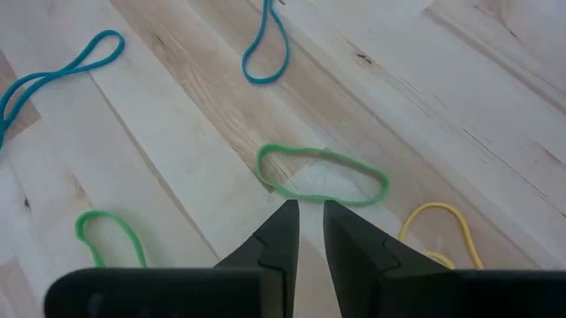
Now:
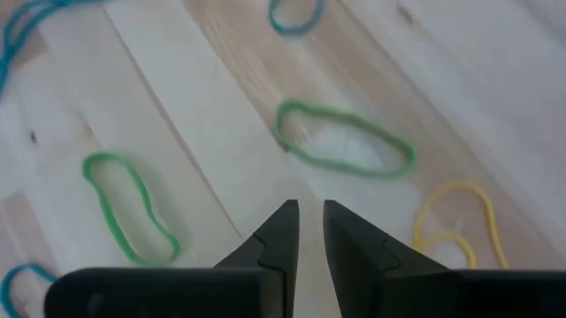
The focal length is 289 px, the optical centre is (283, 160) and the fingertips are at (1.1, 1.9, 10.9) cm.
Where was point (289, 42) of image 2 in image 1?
[263, 91]
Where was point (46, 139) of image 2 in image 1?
[39, 204]
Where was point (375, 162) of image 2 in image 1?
[353, 193]
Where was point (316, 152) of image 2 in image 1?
[298, 189]
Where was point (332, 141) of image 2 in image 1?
[312, 178]
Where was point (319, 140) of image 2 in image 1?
[300, 178]
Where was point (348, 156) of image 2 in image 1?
[328, 190]
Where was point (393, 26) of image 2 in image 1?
[353, 69]
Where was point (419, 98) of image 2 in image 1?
[385, 129]
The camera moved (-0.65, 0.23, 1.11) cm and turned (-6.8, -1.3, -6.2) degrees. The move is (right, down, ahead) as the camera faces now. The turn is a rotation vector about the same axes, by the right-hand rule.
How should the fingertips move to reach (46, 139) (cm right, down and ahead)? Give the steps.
In image 1: (39, 204)
Lens distortion: small
With the camera's turn undone = (39, 204) rotated by (6.8, 1.3, 6.2) degrees = (50, 143)
Disparity in x = 50 - 46 = 4 px, too small to triangulate
Estimated depth ≈ 17.2 cm
Right of the camera ≈ -14.3 cm
Down from the camera ≈ -1.3 cm
Offset = (right, down, depth) - fingertips = (-14.3, -1.3, 17.2) - (1.1, 1.9, 10.9) = (-15.4, -3.2, 6.3) cm
Would closing now pinch that exact spot? no
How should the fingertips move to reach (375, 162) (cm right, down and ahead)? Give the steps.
In image 1: (353, 193)
Lens distortion: small
With the camera's turn undone = (353, 193) rotated by (6.8, 1.3, 6.2) degrees = (357, 166)
Disparity in x = 357 - 375 = -18 px
Pixels from centre = 357 - 283 = 74 px
Depth = (focal length * move right - pixels from centre * move ahead) / disparity = (289 * (-0.65) - 74 * 1.11) / (-18) = (-187.85 - 82.14) / (-18) = -269.99 / (-18) = 15.0 cm
Right of the camera = (x - centre x) * depth / focal length = (375 - 283) * 15.0 / 289 = 4.8 cm
Down from the camera = (y - centre y) * depth / focal length = (162 - 160) * 15.0 / 289 = 0.1 cm
Offset = (right, down, depth) - fingertips = (4.8, 0.1, 15.0) - (1.1, 1.9, 10.9) = (3.7, -1.8, 4.1) cm
Would closing now pinch that exact spot? no
